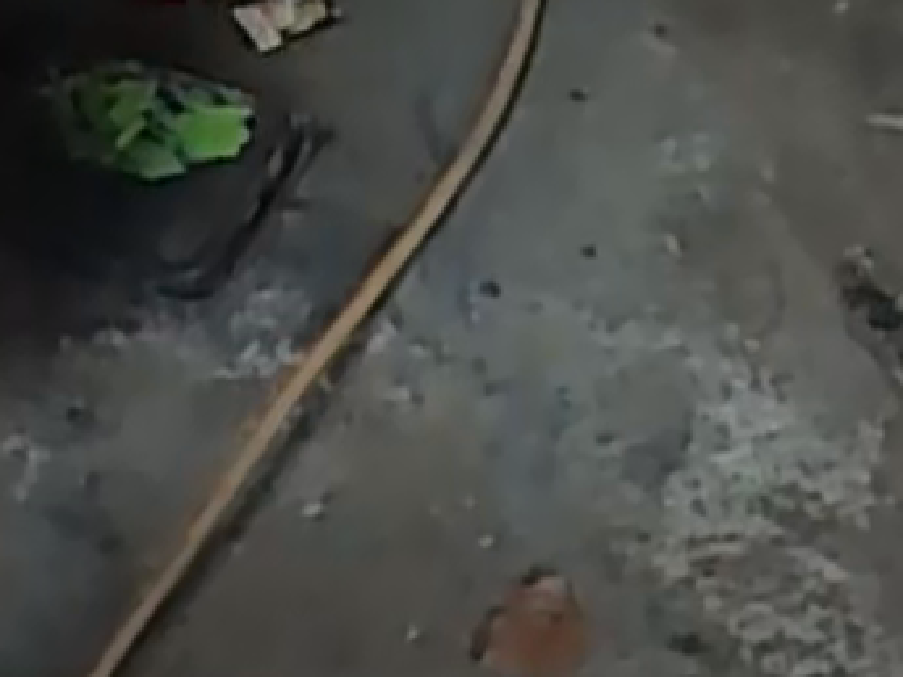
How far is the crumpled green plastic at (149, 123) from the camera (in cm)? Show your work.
Endpoints: (42, 91), (250, 143)
Actual size ≈ 8.7 cm
Size in pixels = √((250 - 42)² + (143 - 91)²) = 214 px
Focal length ≈ 2040 px
Distance from the camera = focal length · actual size / size in pixels = 2040 · 8.7 / 214 = 82.9 cm
